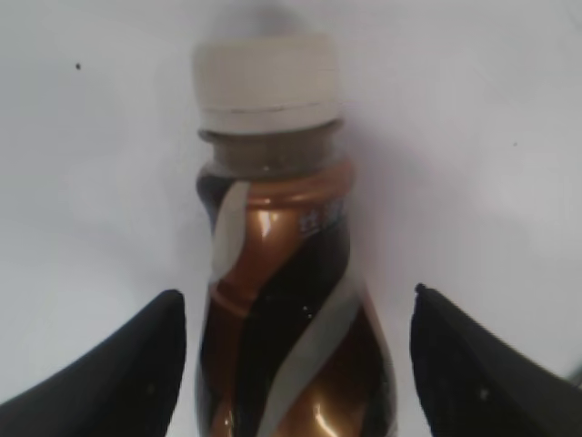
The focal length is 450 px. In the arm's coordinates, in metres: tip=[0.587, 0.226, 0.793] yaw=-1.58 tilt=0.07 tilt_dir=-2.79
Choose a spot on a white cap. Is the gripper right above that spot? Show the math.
White cap: pixel (267, 80)
Where the gripper would land: (300, 321)
Error right in the image ~ -0.008 m
Error up in the image ~ 0.065 m
Image right, in the arm's axes = (cos(yaw), sin(yaw)) = (cos(-1.58), sin(-1.58)) = (-0.009, -1.000)
Image up, in the arm's axes = (-sin(yaw), cos(yaw)) = (1.000, -0.009)
Move = error right * image right + error up * image up = -0.008 * (-0.009, -1.000) + 0.065 * (1.000, -0.009) = (0.065, 0.007) m
Target = tip + move = (0.587, 0.226) + (0.065, 0.007) = (0.652, 0.233) m
Distance to move = sqrt(0.065**2 + 0.007**2) = 0.065 m
Lined up (within 0.02 m)? 0.065 >= 0.02, so no
